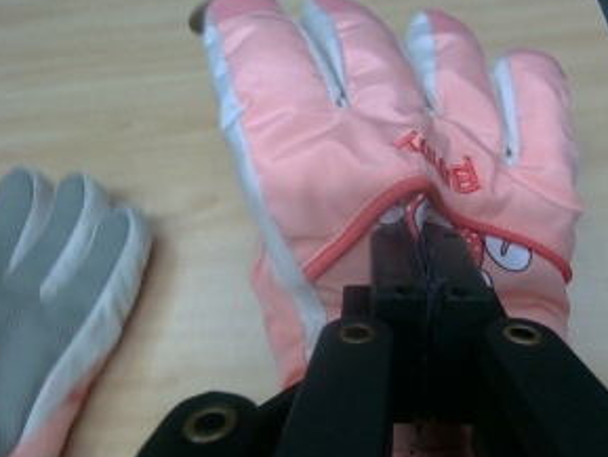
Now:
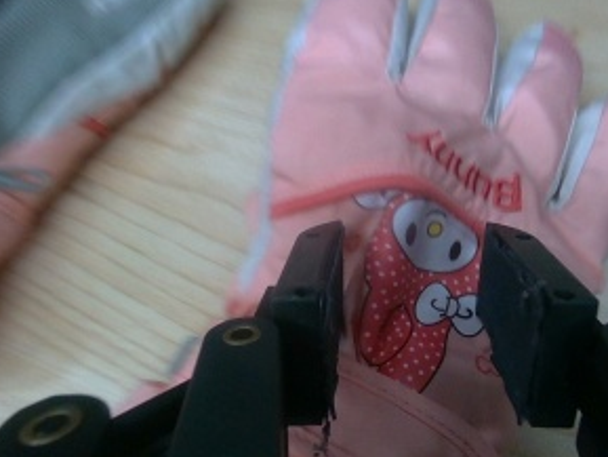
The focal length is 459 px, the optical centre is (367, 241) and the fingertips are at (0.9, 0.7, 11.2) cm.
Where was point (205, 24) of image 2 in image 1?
[144, 265]
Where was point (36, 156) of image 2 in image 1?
[33, 452]
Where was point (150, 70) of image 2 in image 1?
[113, 328]
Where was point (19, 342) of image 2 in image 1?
out of view
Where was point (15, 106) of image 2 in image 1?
[8, 417]
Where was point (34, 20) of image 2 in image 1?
[0, 328]
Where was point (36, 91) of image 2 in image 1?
[25, 395]
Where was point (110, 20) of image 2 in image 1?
[66, 299]
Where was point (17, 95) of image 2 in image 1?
[8, 406]
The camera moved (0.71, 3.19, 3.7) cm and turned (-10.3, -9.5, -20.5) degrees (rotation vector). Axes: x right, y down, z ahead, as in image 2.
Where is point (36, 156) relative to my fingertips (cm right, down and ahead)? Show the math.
Match in image 1: (33, 452)
Lens distortion: small
Without the rotation = (33, 452) rotated by (10.3, 9.5, 20.5) degrees = (116, 247)
Shift in y = 247 - 156 = 91 px
Pixels from centre = 247 - 241 = 6 px
Depth = (focal length * move down - pixels from centre * move ahead) / shift = (459 * 3.19 - 6 * 3.7) / 91 = (1464.21 - 22.2) / 91 = 1442.01 / 91 = 15.8 cm
Right of the camera = (x - centre x) * depth / focal length = (36 - 367) * 15.8 / 459 = -11.4 cm
Down from the camera = (y - centre y) * depth / focal length = (156 - 241) * 15.8 / 459 = -2.9 cm
From the fingertips = (right, down, depth) - fingertips = (-11.4, -2.9, 15.8) - (0.9, 0.7, 11.2) = (-12.3, -3.6, 4.6) cm
If I closed now, would that point be between the fingertips? no
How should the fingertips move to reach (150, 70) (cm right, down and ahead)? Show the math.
Match in image 1: (113, 328)
Lens distortion: small
Without the rotation = (113, 328) rotated by (10.3, 9.5, 20.5) degrees = (205, 169)
Shift in y = 169 - 70 = 99 px
Pixels from centre = 169 - 241 = -72 px
Depth = (focal length * move down - pixels from centre * move ahead) / shift = (459 * 3.19 - (-72) * 3.7) / 99 = (1464.21 - (-266.4)) / 99 = 1730.61 / 99 = 17.5 cm
Right of the camera = (x - centre x) * depth / focal length = (150 - 367) * 17.5 / 459 = -8.3 cm
Down from the camera = (y - centre y) * depth / focal length = (70 - 241) * 17.5 / 459 = -6.5 cm
From the fingertips = (right, down, depth) - fingertips = (-8.3, -6.5, 17.5) - (0.9, 0.7, 11.2) = (-9.2, -7.2, 6.3) cm
If I closed now, would that point be between the fingertips? no
